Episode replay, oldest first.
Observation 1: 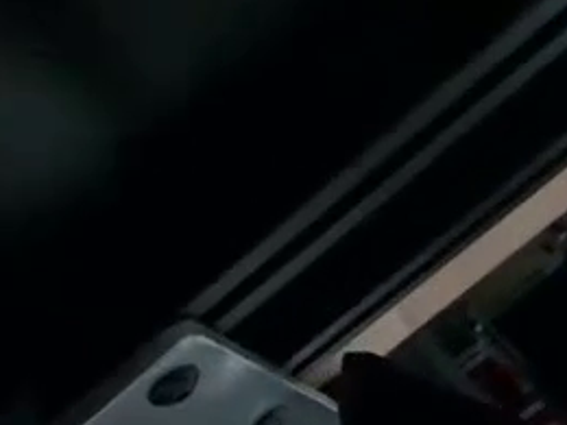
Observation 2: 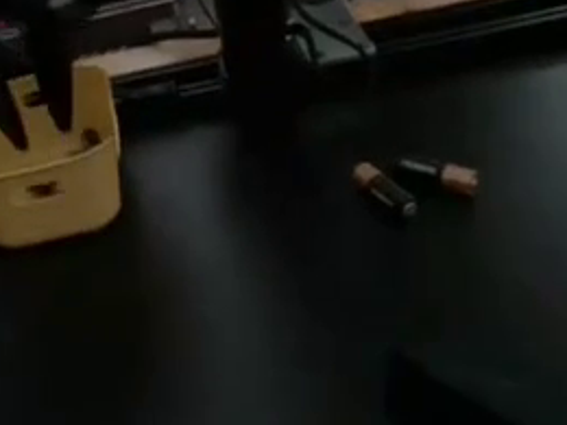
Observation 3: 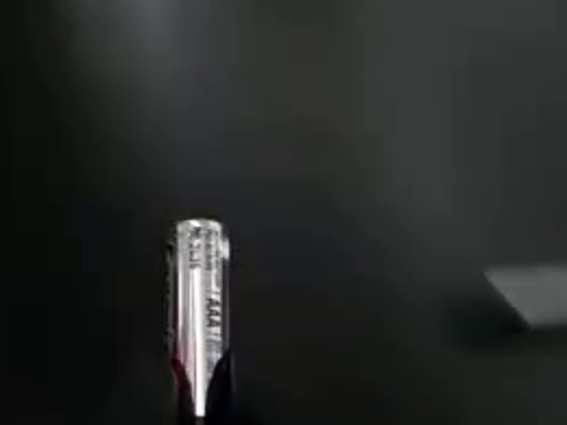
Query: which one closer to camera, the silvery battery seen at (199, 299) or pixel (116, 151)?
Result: silvery battery seen at (199, 299)
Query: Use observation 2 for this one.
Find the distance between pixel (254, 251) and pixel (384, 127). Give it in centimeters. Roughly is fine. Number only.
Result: 15
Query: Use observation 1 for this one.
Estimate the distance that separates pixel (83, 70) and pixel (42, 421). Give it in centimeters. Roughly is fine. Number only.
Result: 6
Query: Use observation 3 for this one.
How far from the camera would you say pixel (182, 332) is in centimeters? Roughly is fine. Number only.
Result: 10
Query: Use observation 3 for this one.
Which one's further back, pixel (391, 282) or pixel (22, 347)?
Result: pixel (391, 282)
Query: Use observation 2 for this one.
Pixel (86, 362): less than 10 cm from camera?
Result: no
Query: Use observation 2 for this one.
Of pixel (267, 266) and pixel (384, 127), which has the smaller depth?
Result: pixel (267, 266)
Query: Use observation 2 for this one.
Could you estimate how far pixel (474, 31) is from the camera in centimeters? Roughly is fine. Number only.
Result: 58
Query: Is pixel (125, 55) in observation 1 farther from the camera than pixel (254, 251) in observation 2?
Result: no
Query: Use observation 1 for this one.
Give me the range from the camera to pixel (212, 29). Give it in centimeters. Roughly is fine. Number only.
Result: 10
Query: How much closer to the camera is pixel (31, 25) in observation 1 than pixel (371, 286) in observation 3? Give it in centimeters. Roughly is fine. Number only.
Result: 17
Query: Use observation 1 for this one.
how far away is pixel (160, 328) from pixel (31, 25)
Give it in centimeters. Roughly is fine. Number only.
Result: 5
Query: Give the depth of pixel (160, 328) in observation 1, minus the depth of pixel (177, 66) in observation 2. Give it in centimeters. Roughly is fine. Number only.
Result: -50
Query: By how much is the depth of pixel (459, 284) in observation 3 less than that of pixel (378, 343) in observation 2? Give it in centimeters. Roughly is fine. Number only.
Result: 8
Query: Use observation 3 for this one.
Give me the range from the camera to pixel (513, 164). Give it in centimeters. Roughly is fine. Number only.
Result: 31
